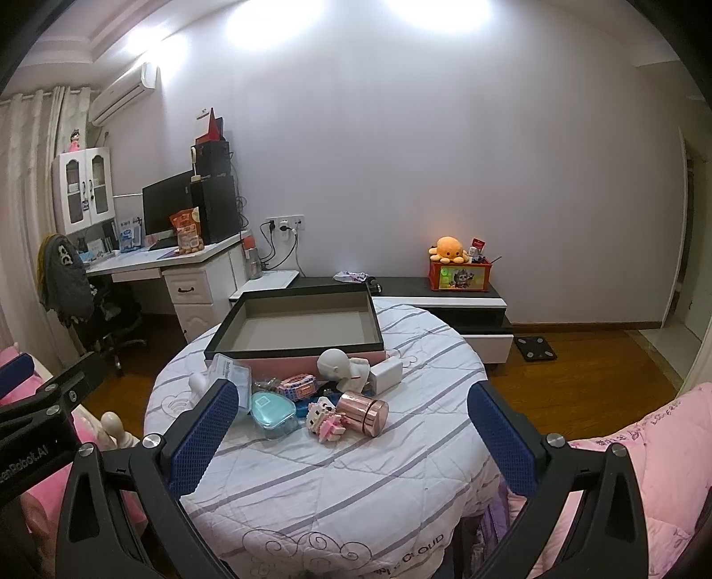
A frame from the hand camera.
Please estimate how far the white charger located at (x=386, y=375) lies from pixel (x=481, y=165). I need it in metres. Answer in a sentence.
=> The white charger located at (x=386, y=375) and pixel (x=481, y=165) are 1.453 m apart.
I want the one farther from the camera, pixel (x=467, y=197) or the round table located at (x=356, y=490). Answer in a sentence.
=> Of pixel (x=467, y=197) and the round table located at (x=356, y=490), the one farther from the camera is pixel (x=467, y=197).
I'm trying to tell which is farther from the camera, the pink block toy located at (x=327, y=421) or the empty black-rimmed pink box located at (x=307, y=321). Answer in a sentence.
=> Of the pink block toy located at (x=327, y=421) and the empty black-rimmed pink box located at (x=307, y=321), the camera is farther from the empty black-rimmed pink box.
